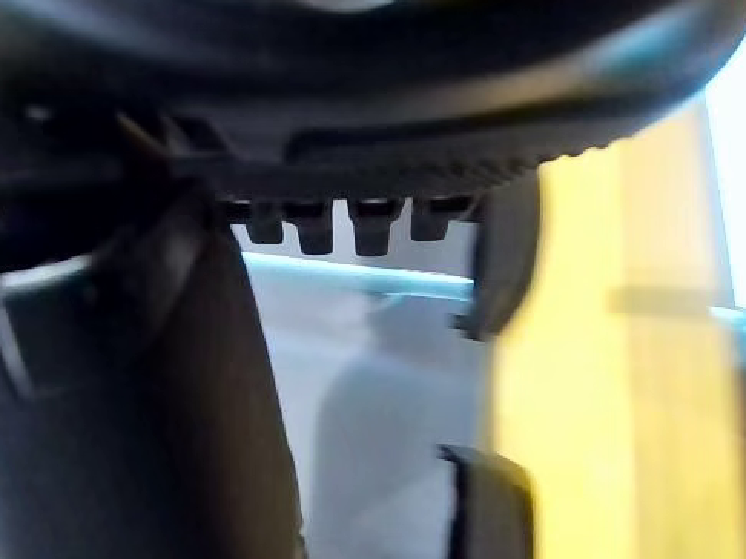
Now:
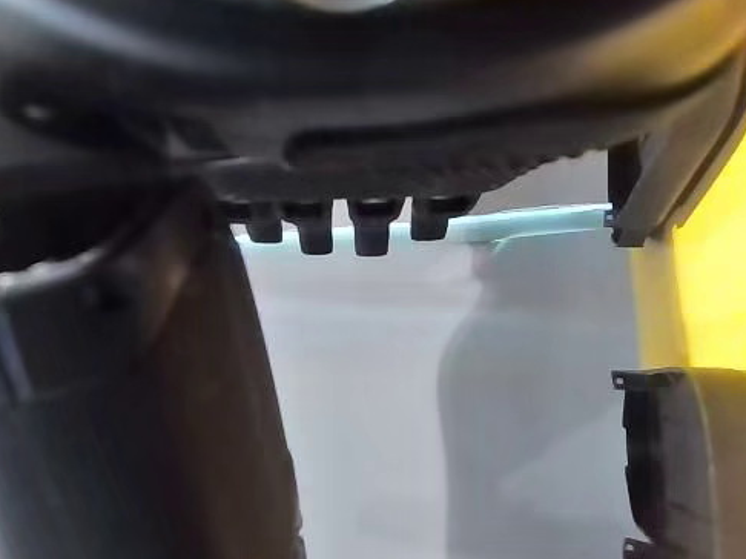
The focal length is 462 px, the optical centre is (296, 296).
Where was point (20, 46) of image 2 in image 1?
moved
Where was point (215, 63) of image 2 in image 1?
moved
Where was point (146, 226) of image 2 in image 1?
on the gripper
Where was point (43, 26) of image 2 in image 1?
moved
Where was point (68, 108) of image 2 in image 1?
on the gripper
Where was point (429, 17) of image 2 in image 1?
on the gripper
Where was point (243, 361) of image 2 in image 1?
on the gripper
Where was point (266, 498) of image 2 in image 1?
on the gripper
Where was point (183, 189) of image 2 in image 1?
on the gripper
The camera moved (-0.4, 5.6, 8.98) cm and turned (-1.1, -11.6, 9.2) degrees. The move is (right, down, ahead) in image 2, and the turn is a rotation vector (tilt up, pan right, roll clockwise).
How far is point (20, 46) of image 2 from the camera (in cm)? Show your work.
Same point in image 1: it moved, so can't triangulate
Estimated depth ≈ 8.0 cm
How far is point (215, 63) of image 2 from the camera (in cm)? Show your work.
Same point in image 1: it moved, so can't triangulate
Estimated depth ≈ 8.3 cm
